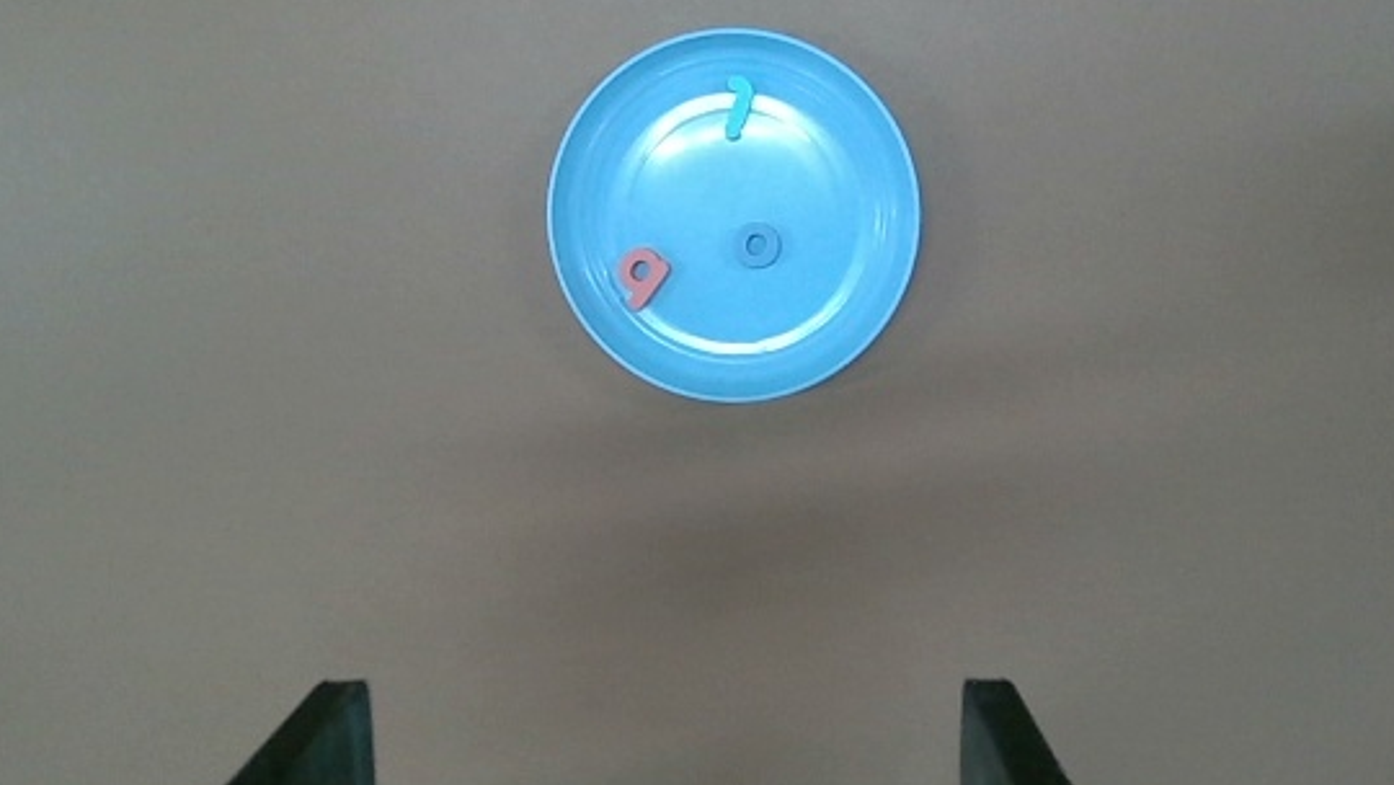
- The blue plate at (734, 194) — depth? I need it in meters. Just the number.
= 0.547
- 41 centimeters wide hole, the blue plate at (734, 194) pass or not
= Yes
